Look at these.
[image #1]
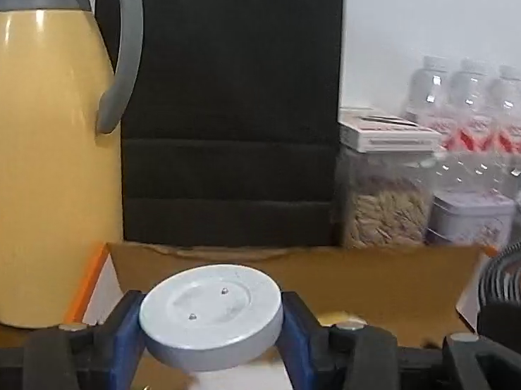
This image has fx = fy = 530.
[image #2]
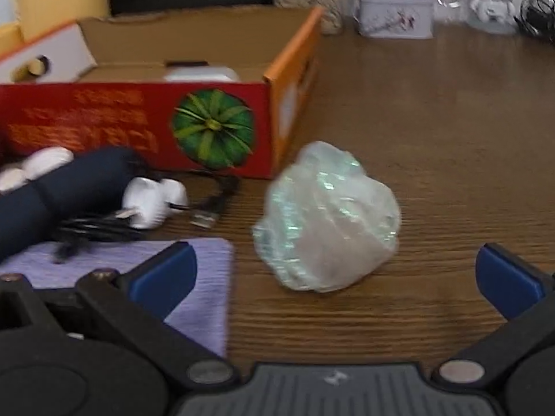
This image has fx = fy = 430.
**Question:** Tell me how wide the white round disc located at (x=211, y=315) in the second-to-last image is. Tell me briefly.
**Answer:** Something like 1.4 inches.

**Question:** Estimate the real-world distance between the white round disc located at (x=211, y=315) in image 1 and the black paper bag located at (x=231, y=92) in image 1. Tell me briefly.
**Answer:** The distance is about 16.5 inches.

